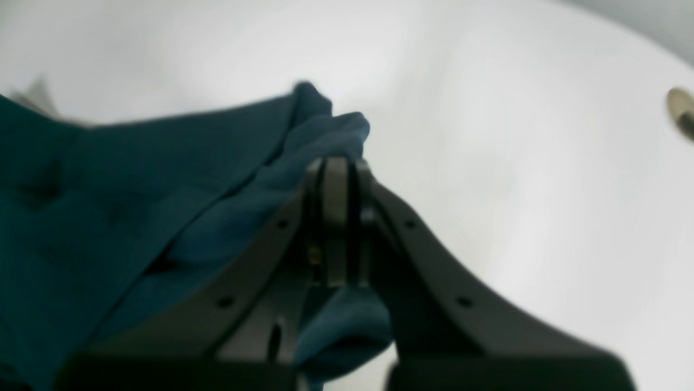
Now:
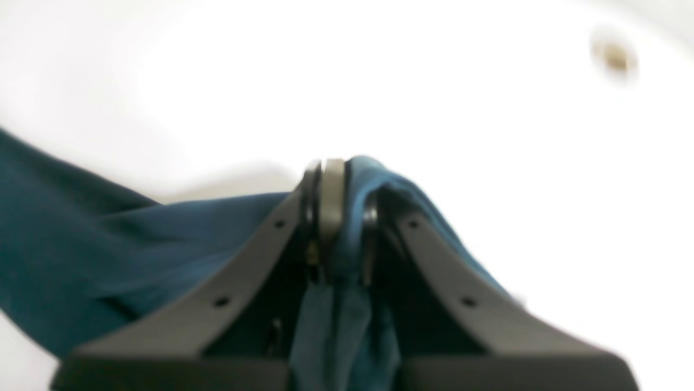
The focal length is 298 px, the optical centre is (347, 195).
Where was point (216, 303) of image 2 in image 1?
on the gripper
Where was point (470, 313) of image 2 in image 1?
on the gripper
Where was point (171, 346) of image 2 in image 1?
on the gripper
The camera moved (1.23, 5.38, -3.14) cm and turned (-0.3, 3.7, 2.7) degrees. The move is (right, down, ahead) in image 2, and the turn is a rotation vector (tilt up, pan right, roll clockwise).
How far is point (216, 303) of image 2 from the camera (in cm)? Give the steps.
Match in image 1: it moves with the camera, so can't triangulate
Depth ≈ 5.8 cm
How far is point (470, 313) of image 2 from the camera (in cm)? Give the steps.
Match in image 1: it moves with the camera, so can't triangulate
Depth ≈ 5.5 cm
